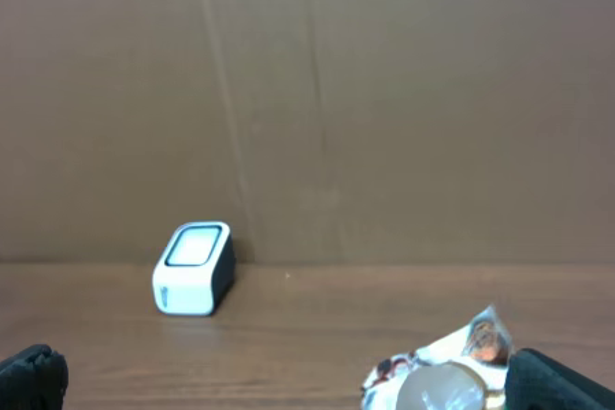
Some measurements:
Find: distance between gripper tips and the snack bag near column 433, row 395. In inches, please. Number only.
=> 7.3
